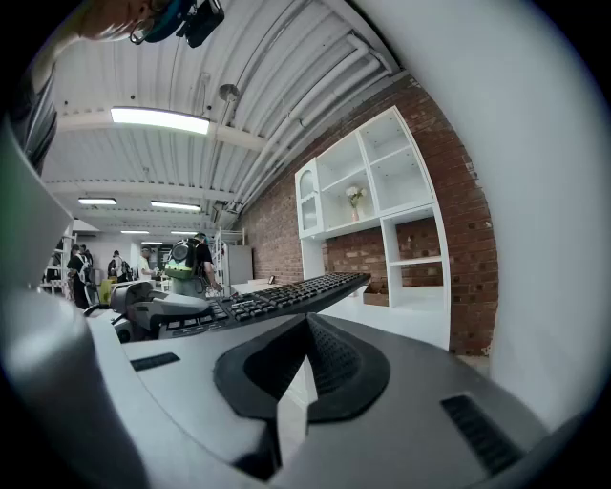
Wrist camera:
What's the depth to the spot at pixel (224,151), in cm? 202.7 cm
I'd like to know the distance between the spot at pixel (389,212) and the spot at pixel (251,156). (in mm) 2545 mm
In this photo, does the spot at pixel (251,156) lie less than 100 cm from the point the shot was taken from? no
